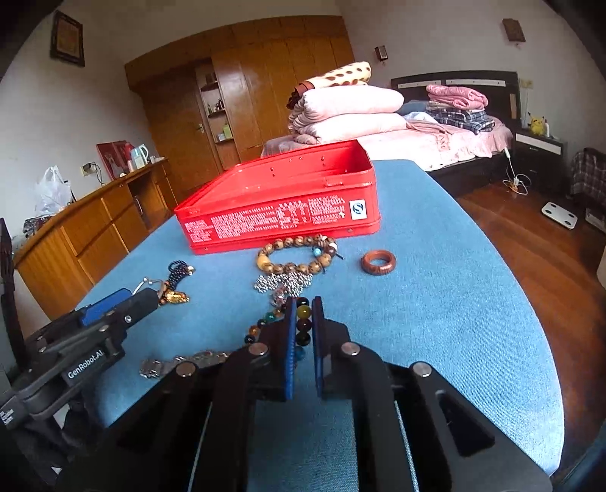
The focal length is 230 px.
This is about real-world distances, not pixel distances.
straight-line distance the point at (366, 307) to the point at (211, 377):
118mm
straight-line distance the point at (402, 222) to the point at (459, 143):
1382mm
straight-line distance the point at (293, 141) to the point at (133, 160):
1424mm
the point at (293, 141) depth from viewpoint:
1462mm
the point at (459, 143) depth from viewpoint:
1109mm
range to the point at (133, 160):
1525mm
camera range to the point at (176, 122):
3020mm
